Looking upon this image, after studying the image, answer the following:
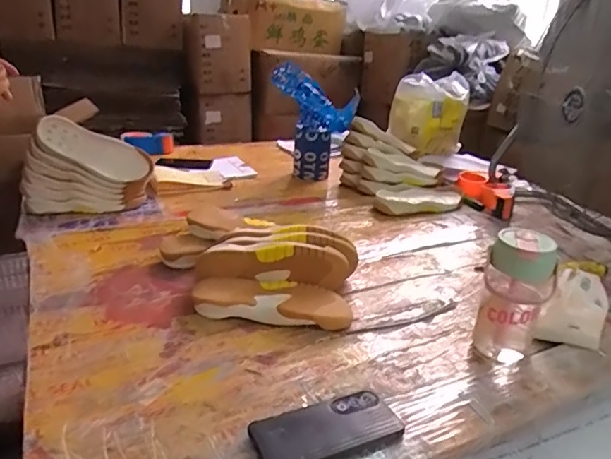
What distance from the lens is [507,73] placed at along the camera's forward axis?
2.486m

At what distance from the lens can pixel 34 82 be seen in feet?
5.790

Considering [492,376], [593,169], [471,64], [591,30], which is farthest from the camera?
[471,64]

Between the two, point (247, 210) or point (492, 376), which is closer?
point (492, 376)

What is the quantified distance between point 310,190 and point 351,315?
654 millimetres

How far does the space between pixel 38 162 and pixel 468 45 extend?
7.423 feet

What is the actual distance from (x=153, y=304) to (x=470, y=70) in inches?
89.50

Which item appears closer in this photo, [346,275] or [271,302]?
[271,302]

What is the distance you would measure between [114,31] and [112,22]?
0.132ft

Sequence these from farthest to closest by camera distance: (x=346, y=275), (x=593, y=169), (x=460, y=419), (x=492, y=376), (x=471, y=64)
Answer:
(x=471, y=64), (x=593, y=169), (x=346, y=275), (x=492, y=376), (x=460, y=419)

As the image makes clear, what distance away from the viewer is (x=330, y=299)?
801mm

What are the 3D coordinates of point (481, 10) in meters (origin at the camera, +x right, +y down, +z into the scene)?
(0.914, -1.138, 2.586)

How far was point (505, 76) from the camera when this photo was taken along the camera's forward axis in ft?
8.193

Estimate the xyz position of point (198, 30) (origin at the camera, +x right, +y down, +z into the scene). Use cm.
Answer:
(-56.9, -106.1, 265.2)

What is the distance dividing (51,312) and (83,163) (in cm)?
42.5

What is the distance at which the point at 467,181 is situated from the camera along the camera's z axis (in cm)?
139.6

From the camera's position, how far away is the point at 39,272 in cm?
87.6

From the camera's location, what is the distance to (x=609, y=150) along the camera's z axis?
1.967 meters

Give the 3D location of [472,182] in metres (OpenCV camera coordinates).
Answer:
(0.467, -0.131, 1.394)

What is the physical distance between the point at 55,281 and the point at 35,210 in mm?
306

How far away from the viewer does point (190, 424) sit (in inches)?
22.77

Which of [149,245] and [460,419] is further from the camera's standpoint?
[149,245]

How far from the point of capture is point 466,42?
8.619ft
